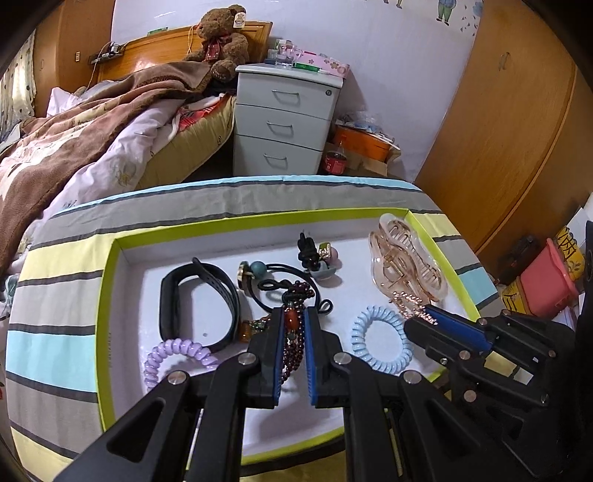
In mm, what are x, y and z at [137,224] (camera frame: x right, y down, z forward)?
(-152, -30, 183)

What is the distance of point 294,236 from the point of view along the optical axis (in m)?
0.20

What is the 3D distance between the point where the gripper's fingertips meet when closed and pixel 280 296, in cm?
3.7

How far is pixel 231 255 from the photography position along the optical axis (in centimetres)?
18.0

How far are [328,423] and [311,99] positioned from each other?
2.931 feet

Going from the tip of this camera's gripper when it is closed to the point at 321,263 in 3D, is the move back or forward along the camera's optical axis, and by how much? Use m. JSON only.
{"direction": "forward", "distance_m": 0.042}

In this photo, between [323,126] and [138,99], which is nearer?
[138,99]

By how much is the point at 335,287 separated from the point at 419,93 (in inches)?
52.43

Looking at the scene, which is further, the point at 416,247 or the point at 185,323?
the point at 416,247

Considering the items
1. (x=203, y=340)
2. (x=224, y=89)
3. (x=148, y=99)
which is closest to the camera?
(x=203, y=340)

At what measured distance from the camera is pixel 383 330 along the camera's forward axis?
0.16 m

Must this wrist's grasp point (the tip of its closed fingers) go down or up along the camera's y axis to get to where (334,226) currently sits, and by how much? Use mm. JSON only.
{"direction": "up", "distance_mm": 61}

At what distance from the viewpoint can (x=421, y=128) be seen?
3.372 ft

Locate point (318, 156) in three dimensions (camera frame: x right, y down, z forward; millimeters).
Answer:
(106, -409, 878)

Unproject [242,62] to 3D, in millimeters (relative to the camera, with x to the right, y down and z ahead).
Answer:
(-223, -855, 722)

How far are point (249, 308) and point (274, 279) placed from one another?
0.101 feet

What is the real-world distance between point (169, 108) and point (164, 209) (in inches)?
24.31

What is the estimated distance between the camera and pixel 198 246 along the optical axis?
167mm

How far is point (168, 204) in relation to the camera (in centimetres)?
20.7

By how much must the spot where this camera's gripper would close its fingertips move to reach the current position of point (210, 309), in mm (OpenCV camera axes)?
(-57, 3, 18)

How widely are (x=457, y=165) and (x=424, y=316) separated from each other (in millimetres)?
1016

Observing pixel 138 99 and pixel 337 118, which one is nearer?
pixel 138 99

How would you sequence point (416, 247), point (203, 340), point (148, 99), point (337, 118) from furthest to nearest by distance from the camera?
point (337, 118), point (148, 99), point (416, 247), point (203, 340)

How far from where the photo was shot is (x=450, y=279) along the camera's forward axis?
0.18m

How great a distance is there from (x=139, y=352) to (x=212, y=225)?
0.348ft

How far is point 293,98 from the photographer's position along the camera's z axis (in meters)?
0.70

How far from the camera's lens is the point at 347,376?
2.82 inches
